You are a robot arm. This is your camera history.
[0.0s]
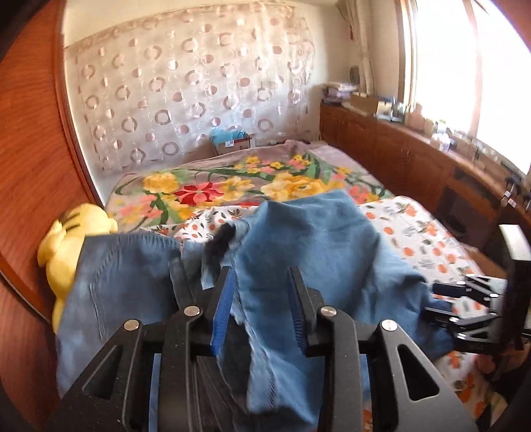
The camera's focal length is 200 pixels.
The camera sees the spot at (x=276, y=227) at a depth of one hundred eighty-seven millimetres.
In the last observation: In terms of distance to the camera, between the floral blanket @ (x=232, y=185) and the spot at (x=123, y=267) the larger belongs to the floral blanket @ (x=232, y=185).
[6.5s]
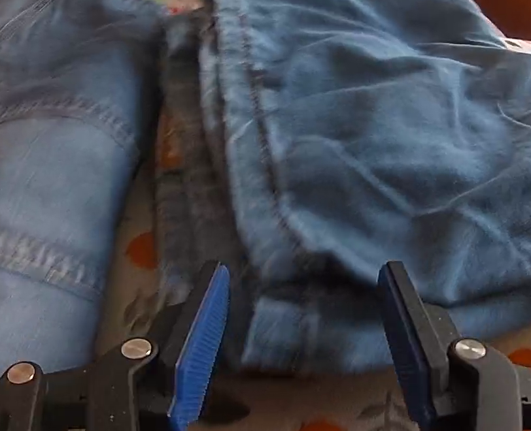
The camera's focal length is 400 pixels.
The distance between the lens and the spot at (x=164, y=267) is one hundred sixty-six millimetres.
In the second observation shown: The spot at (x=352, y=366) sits one hundred twenty millimetres from the camera.
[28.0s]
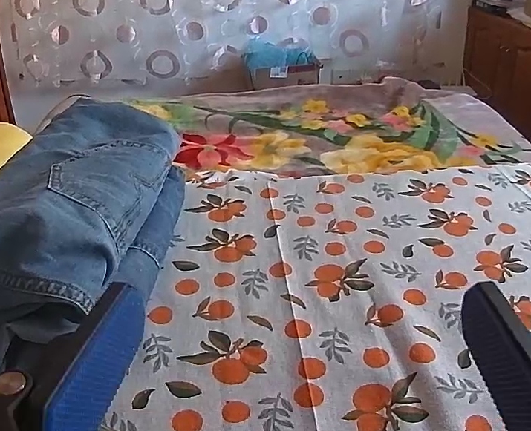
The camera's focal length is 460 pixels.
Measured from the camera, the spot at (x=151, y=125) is four hundred thirty-six millimetres away.
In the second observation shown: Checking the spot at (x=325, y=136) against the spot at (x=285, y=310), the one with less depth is the spot at (x=285, y=310).
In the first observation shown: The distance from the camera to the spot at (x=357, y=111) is one thousand four hundred forty-six millimetres.
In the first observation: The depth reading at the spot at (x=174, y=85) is one thousand three hundred fourteen millimetres.
